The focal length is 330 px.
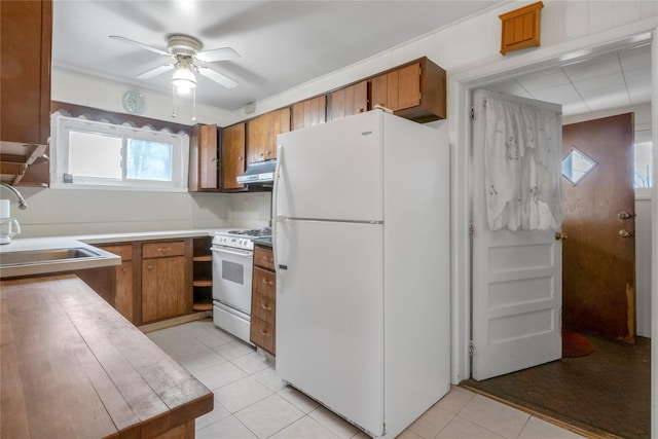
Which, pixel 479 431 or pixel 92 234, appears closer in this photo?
pixel 479 431

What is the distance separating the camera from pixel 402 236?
5.62ft

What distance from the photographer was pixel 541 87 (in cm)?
281

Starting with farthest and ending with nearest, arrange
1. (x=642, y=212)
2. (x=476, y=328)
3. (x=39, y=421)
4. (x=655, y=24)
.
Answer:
1. (x=642, y=212)
2. (x=476, y=328)
3. (x=655, y=24)
4. (x=39, y=421)

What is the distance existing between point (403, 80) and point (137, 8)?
1755mm

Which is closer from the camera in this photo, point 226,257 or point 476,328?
point 476,328

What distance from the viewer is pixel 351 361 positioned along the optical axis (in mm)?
1723

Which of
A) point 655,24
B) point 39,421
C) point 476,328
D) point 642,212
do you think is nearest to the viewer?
point 39,421

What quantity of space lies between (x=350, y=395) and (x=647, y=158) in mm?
3677

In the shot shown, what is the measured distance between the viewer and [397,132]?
1.68 metres

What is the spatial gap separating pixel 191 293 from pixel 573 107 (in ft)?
14.2

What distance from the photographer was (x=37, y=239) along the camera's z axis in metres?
2.83

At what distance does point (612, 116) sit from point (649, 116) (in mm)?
423

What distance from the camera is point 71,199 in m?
3.16

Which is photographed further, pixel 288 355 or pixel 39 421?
pixel 288 355

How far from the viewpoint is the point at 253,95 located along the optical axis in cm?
367

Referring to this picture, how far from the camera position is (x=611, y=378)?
7.41 feet

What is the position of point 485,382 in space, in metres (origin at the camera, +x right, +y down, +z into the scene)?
(1.07, 1.11, 2.22)

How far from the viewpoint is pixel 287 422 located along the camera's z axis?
1826 mm

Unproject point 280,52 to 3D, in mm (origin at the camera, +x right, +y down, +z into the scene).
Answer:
(-398, -1357, 2662)

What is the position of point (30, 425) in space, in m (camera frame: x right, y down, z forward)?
(-0.48, 0.33, 0.53)

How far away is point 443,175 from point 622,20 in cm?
111

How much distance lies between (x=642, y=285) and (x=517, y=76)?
2500mm
